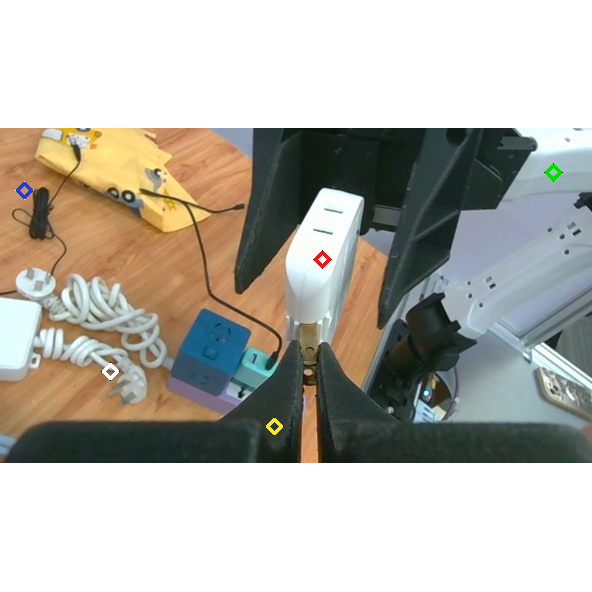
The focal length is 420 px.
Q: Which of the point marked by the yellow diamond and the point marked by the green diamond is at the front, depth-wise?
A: the point marked by the yellow diamond
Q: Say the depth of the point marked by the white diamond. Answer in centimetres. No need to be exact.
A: 45 cm
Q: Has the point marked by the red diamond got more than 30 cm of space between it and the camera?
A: no
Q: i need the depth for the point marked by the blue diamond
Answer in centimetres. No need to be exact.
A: 55 cm
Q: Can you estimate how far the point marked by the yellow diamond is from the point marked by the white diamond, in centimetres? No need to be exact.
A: 43 cm
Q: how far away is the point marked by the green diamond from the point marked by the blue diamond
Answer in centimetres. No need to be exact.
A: 60 cm
